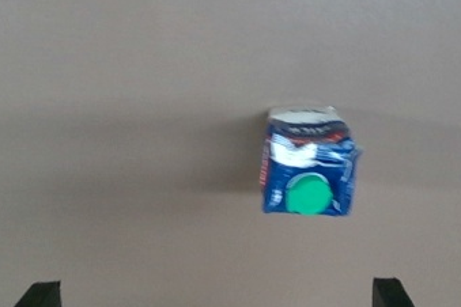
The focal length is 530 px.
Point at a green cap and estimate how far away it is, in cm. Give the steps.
Location: (308, 190)
Endpoints: (286, 193), (332, 193)
Span in the image = 332 - 286 = 46 px
Actual span ≈ 3.6 cm
Depth = focal length × actual span / span in the image = 530 × 3.6 / 46 = 41.5 cm
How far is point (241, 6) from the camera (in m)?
0.585
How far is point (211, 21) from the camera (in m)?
0.588
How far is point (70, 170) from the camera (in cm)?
61.4
